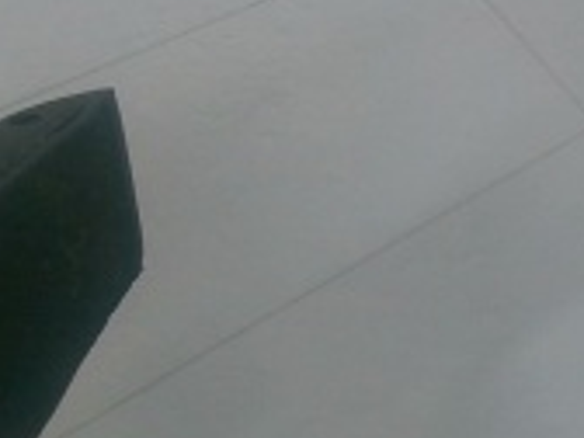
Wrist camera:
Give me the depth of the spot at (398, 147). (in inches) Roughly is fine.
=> ~9 inches
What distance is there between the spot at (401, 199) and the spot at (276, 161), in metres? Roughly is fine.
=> ~0.04 metres
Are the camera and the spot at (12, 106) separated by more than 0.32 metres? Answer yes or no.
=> No
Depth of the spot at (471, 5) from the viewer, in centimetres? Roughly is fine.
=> ~24 centimetres
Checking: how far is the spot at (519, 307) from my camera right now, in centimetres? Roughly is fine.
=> ~20 centimetres
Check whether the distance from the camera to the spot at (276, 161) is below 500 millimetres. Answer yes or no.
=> Yes
